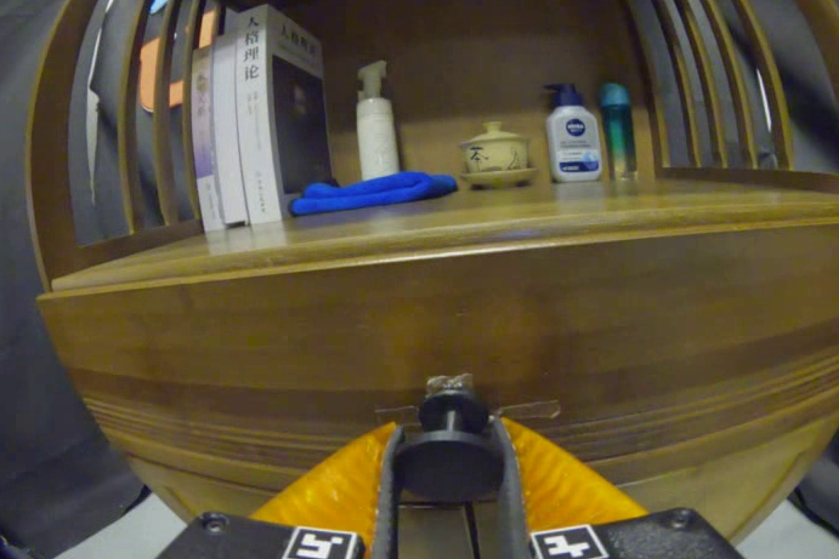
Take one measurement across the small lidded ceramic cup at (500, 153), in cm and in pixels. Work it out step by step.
Actual size ≈ 7.5 cm
Edge pixels: (461, 157), (530, 151)
Size in the image = √((530 − 461)² + (157 − 151)²) = 69 px
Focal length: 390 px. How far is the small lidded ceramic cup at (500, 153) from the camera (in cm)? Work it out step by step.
Distance from the camera = focal length × actual size / size in the image = 390 × 7.5 / 69 = 42.4 cm
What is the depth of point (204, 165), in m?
0.321
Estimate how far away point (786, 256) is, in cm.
12.6
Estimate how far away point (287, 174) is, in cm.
35.0
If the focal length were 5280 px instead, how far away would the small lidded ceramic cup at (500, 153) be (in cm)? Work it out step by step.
Distance from the camera = focal length × actual size / size in the image = 5280 × 7.5 / 69 = 573.9 cm
